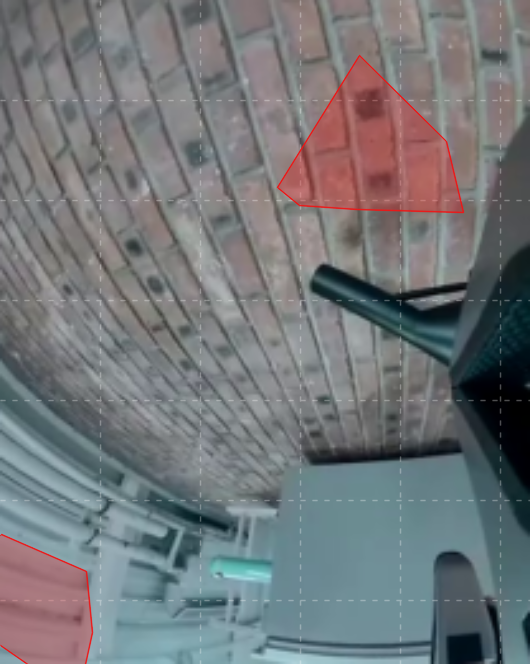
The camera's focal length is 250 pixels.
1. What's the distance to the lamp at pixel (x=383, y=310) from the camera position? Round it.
29 cm.
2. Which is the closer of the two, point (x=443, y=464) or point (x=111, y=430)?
Point (x=443, y=464).
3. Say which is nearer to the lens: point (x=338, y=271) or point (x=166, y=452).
Point (x=338, y=271).
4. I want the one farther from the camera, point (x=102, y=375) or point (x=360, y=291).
Point (x=102, y=375).
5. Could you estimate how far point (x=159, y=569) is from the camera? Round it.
144 cm.
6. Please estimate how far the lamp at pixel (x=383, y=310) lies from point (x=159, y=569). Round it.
239 cm.
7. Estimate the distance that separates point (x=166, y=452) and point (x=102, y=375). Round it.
47 cm.
